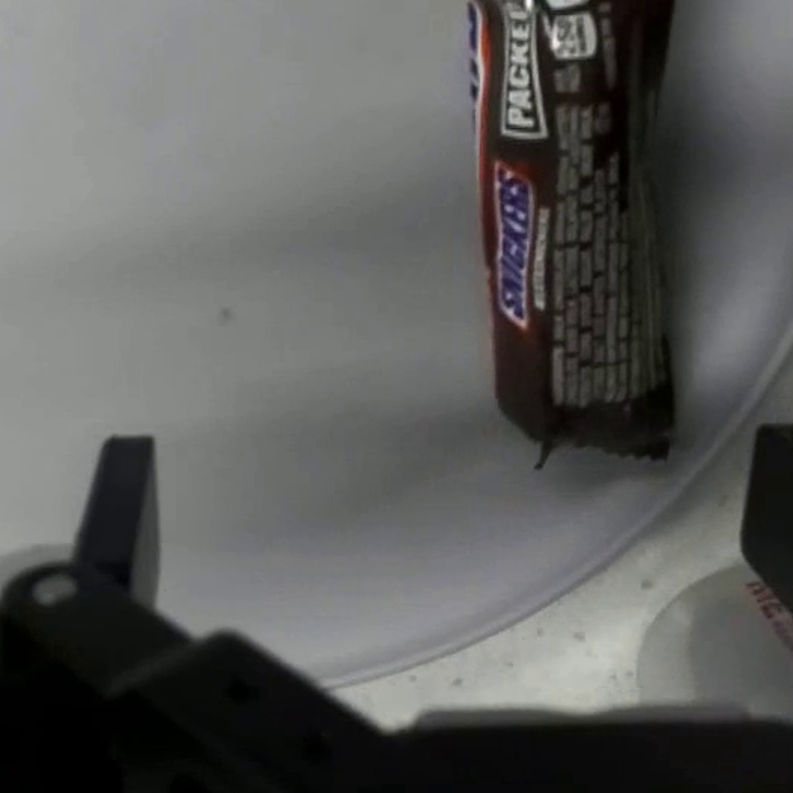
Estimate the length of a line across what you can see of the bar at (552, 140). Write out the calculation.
Real size ≈ 2.9 cm
Opposite edges: (476, 146), (647, 134)
Size in pixels = √((647 − 476)² + (146 − 134)²) = 171 px
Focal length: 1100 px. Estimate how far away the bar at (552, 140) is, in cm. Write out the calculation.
Distance = focal length × real size ÷ size in pixels = 1100 × 2.9 ÷ 171 = 18.7 cm
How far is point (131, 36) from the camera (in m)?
0.216
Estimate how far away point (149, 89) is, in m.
0.220
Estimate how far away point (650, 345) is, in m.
0.212
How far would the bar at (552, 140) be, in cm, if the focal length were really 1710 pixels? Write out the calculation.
Distance = focal length × real size ÷ size in pixels = 1710 × 2.9 ÷ 171 = 29.0 cm
